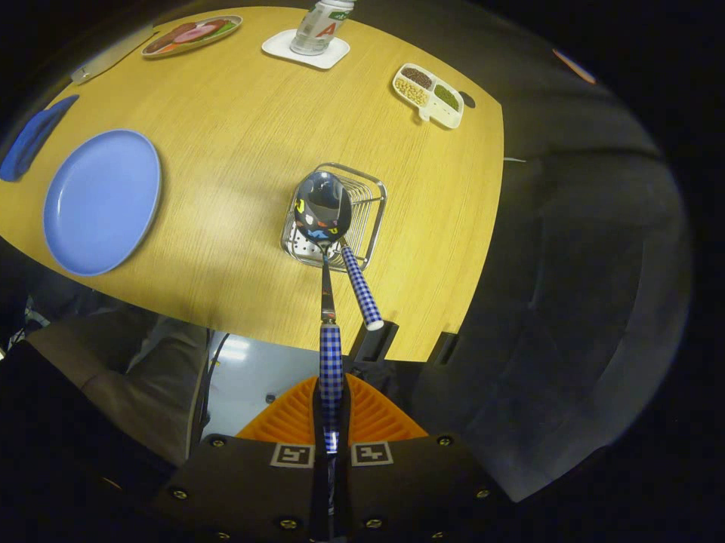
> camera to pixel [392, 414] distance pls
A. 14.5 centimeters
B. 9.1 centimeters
B
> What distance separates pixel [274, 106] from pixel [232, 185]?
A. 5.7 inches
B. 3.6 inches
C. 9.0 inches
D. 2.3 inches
A
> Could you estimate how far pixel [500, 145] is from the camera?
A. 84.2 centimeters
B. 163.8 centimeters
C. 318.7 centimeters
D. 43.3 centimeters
D
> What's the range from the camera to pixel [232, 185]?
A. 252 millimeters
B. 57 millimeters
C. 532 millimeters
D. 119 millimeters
A
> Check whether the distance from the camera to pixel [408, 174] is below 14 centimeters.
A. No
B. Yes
A
